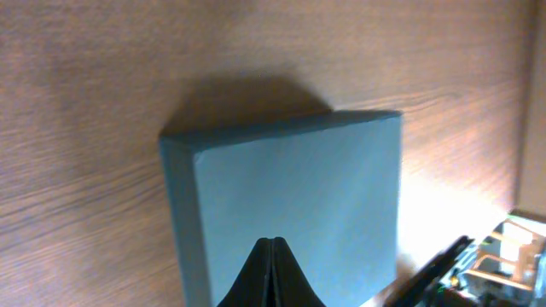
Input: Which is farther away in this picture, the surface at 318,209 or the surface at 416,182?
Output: the surface at 416,182
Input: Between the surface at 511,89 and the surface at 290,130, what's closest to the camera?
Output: the surface at 290,130
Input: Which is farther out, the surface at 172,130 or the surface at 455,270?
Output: the surface at 455,270
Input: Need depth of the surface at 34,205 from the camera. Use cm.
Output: 18 centimeters
